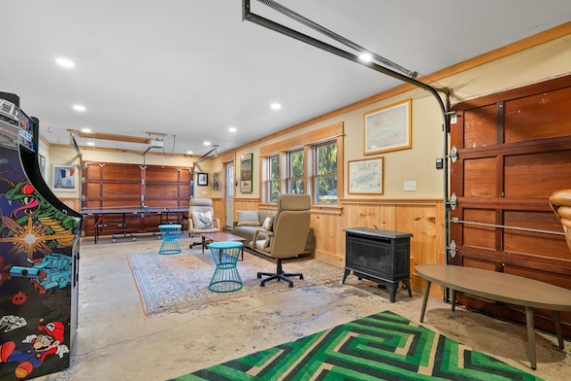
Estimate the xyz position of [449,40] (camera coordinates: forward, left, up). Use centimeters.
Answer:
(250, -148, 135)

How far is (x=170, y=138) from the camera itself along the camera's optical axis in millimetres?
7063

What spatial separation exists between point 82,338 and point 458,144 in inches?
154

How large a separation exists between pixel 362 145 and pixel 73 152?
8234 mm

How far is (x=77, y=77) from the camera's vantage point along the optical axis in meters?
3.43

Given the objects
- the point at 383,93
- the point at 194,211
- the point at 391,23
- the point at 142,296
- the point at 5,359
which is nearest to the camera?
the point at 5,359

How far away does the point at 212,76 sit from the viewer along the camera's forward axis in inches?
133

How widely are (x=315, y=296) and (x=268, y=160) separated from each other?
4.28m

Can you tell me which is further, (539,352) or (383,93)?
(383,93)

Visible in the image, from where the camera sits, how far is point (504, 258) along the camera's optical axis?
255cm

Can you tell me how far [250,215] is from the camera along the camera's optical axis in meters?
6.46

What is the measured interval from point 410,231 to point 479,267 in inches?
32.6

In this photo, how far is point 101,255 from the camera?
18.4 feet

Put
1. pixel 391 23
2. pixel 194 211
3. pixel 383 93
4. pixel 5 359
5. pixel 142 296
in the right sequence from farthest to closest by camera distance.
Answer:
pixel 194 211 → pixel 383 93 → pixel 142 296 → pixel 391 23 → pixel 5 359

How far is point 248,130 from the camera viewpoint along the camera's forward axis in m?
6.19

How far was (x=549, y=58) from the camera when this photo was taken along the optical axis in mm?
2328

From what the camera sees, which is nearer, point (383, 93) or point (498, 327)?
point (498, 327)

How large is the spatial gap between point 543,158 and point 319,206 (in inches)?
125

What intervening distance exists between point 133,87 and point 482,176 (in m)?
4.30

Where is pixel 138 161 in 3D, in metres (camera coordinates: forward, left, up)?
(9.04, 4.67, 0.90)

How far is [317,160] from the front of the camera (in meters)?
5.37

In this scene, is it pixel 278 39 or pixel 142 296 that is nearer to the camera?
pixel 278 39

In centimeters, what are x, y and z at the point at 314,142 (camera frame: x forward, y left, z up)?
(519, -54, 89)
